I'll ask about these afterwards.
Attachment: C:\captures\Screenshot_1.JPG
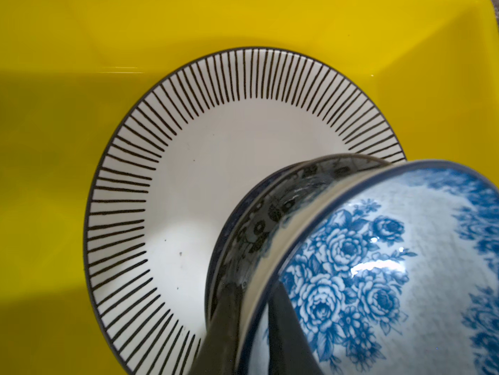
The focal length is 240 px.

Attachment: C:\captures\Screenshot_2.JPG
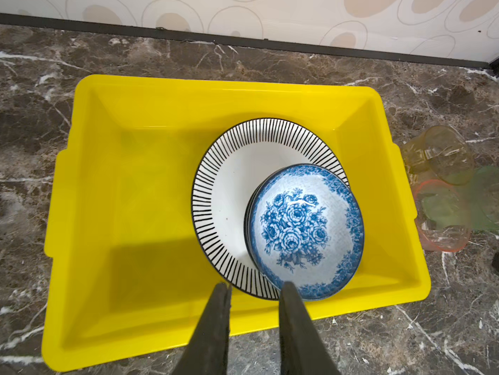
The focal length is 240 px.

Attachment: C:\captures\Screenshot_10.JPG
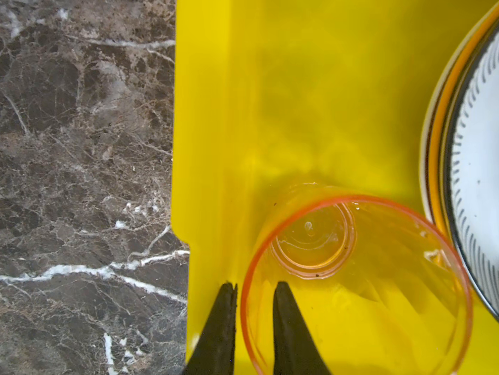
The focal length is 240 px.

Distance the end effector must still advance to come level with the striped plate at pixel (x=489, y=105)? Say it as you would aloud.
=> Seven centimetres.
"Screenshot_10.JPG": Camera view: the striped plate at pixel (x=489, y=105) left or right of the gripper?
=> Right.
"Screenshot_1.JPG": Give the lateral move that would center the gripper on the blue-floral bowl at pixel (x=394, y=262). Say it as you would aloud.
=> Right seven centimetres.
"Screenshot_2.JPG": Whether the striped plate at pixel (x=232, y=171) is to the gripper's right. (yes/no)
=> No.
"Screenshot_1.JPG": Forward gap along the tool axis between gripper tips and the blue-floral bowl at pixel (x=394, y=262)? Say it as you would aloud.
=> Three centimetres.
